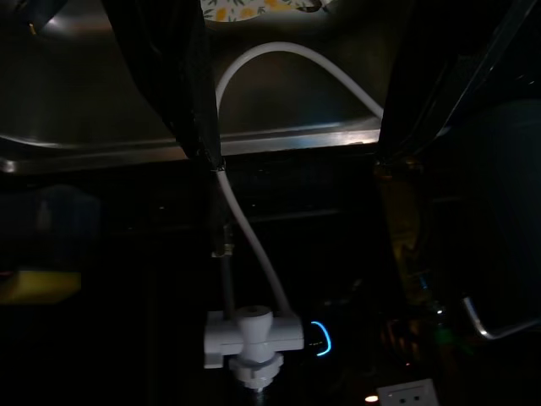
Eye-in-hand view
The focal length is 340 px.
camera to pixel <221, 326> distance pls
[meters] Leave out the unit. 0.281
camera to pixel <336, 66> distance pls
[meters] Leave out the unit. 0.424
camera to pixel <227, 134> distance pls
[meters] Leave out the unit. 0.445
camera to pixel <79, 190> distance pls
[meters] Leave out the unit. 0.465
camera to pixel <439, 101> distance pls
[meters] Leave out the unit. 0.073
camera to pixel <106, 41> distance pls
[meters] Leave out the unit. 0.452
